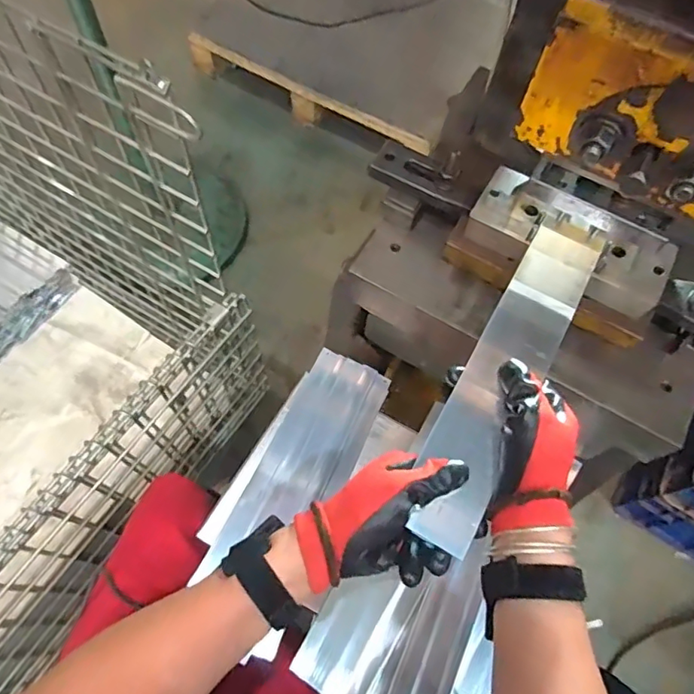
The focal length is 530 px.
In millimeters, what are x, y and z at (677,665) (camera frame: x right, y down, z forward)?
(640, 617, 1030)

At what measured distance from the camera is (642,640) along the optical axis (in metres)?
1.055

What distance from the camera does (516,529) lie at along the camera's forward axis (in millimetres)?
376

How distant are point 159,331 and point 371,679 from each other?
81.2cm

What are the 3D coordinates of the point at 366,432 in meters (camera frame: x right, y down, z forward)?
(0.023, 0.101, 0.632)

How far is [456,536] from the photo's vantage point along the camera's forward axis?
1.274ft

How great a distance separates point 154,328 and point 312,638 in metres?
0.762

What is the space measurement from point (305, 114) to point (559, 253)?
45.54 inches

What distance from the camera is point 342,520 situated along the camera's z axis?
0.370m

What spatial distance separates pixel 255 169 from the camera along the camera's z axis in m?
1.483

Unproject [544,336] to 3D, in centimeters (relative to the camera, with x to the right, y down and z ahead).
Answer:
(17.1, -0.9, 46.2)

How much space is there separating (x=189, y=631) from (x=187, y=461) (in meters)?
0.613

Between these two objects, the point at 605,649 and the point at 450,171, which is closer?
the point at 450,171

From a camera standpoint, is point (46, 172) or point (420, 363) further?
point (46, 172)

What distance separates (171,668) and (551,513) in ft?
0.882

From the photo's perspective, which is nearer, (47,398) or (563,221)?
(563,221)

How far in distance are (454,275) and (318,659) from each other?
40.9 centimetres

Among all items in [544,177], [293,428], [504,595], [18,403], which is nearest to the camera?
[504,595]

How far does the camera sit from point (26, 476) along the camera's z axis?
0.977 metres

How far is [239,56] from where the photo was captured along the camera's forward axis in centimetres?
150.1

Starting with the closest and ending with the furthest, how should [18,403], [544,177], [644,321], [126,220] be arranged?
[544,177] → [644,321] → [126,220] → [18,403]

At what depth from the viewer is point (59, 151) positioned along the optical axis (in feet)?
2.269

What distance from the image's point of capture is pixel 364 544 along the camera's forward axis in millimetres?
368
